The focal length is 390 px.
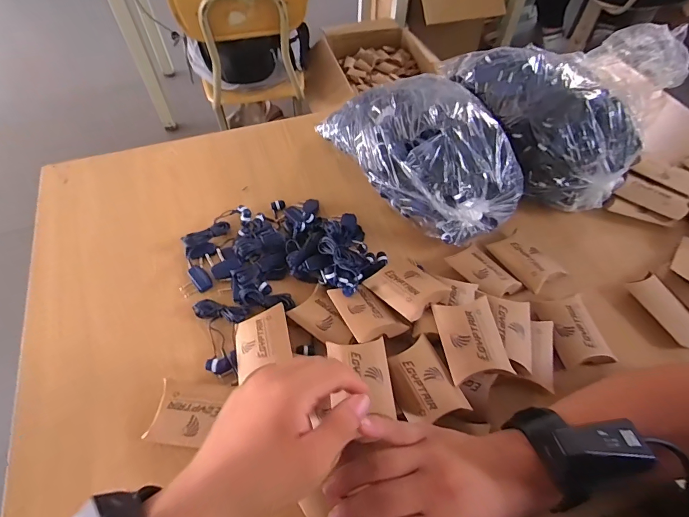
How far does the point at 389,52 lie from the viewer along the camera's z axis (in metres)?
1.683

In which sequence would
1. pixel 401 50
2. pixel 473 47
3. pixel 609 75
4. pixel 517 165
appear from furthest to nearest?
pixel 473 47
pixel 401 50
pixel 609 75
pixel 517 165

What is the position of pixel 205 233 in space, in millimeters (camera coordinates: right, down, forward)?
(-166, -30, 464)

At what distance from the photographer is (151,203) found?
53.0 centimetres

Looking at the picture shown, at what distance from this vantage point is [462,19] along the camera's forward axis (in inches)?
68.37

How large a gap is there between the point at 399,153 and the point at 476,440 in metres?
0.288

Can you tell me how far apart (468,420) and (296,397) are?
201 millimetres

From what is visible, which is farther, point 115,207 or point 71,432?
point 115,207

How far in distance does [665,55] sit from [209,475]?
2.954ft

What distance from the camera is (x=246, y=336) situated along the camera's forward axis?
1.283 feet

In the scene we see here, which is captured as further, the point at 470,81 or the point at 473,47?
the point at 473,47

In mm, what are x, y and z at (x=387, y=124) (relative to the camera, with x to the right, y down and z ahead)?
(51, -156, 453)

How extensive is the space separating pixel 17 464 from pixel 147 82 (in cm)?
173.6

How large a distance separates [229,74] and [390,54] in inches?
30.85

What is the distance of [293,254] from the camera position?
0.437 m

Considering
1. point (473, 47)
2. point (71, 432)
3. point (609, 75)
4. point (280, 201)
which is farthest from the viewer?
point (473, 47)

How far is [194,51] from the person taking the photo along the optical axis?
128.3 centimetres

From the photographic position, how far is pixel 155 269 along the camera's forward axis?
453mm

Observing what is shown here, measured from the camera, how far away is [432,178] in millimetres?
419

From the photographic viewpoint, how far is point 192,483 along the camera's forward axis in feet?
0.731

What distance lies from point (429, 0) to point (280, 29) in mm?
900

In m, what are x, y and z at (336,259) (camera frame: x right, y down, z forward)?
(-0.008, 0.001, 0.412)
